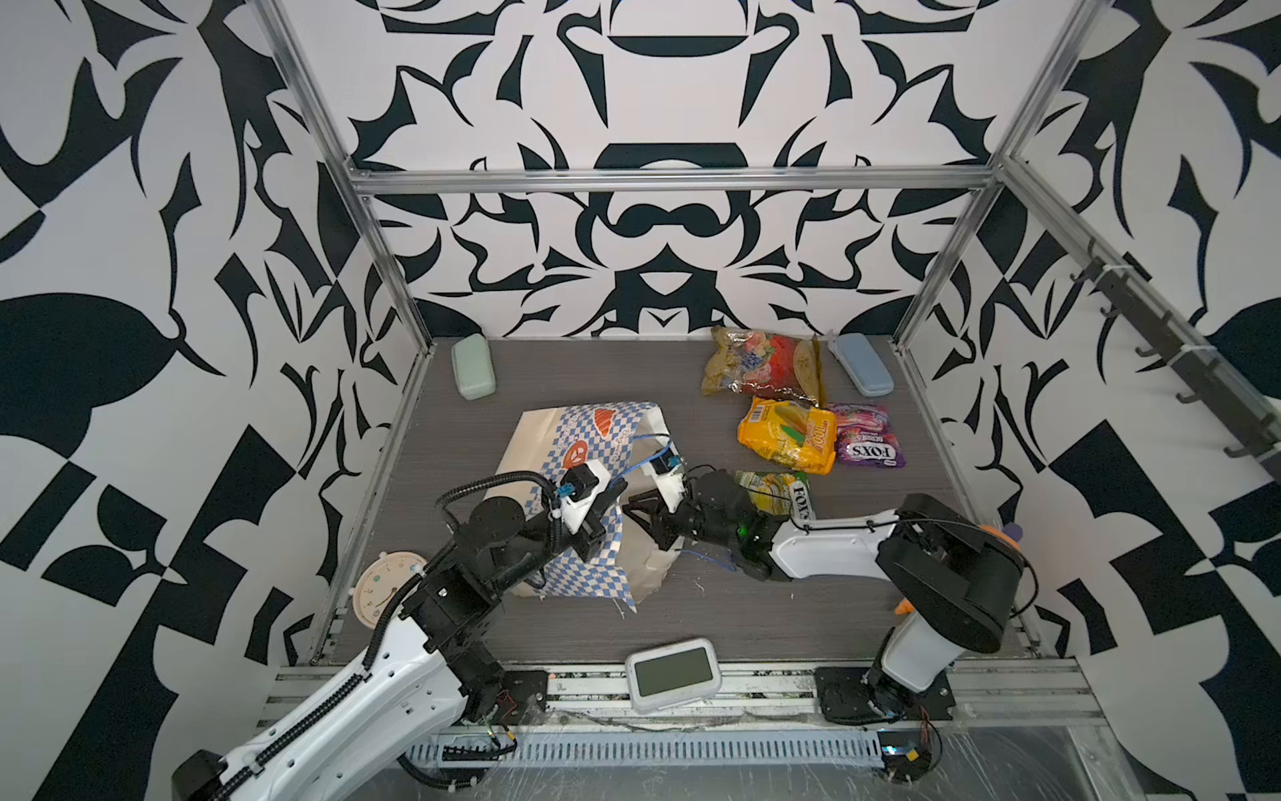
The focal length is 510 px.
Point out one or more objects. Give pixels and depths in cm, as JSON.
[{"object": "yellow snack bag", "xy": [803, 436], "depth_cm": 98.9}, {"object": "white digital timer", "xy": [687, 671], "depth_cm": 73.9}]
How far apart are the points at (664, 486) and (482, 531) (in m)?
0.313
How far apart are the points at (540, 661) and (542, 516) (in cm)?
32.6
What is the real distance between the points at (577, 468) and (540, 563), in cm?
12.7
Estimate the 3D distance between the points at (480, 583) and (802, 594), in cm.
55.3
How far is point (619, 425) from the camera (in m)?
0.761
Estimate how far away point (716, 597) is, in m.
0.854
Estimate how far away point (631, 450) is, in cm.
71.6
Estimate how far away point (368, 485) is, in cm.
104.9
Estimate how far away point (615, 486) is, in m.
0.666
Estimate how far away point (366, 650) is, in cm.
49.8
